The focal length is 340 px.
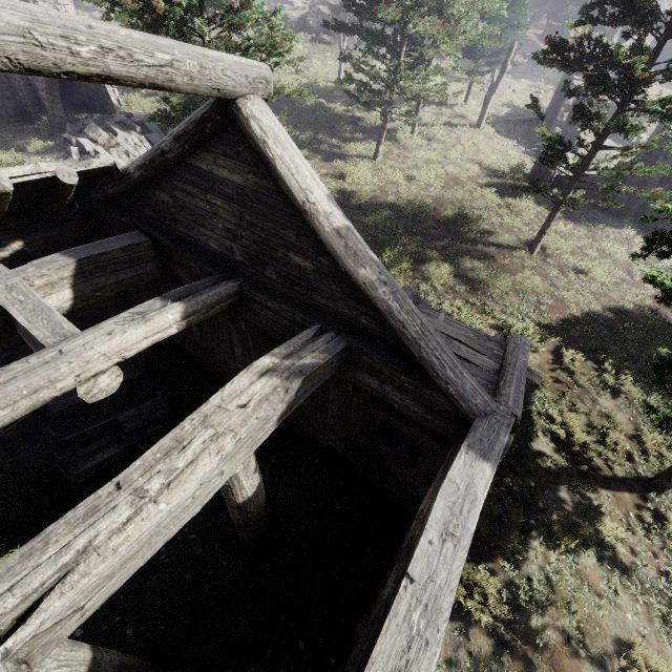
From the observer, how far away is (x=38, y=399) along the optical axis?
3637mm

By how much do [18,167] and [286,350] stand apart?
469 cm

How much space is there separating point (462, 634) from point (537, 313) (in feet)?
33.4

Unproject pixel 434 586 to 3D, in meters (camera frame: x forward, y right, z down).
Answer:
(2.61, 0.76, 1.95)

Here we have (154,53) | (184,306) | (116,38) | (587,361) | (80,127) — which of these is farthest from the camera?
(80,127)

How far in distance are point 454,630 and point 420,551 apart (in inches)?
191

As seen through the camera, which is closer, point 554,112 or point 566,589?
point 566,589

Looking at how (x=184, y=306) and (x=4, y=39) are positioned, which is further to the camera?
(x=184, y=306)

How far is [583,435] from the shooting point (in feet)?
28.5

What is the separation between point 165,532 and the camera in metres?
2.92

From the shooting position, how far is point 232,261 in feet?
18.3

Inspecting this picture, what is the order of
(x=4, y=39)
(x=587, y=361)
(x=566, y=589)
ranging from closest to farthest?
(x=4, y=39)
(x=566, y=589)
(x=587, y=361)

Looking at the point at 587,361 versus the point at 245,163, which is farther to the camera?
the point at 587,361

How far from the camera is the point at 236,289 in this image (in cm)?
546

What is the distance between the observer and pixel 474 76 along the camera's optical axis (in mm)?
20969

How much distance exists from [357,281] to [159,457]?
9.27 ft

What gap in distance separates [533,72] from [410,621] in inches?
2333

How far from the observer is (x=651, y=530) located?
7.48 metres

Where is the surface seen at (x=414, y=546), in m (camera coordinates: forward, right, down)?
(3.03, 0.71, 1.90)

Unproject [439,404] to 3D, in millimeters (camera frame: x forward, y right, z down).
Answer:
(4383, 1349, 897)

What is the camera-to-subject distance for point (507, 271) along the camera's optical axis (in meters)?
13.8

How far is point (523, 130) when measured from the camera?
2848 cm

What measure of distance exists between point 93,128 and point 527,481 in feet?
75.9
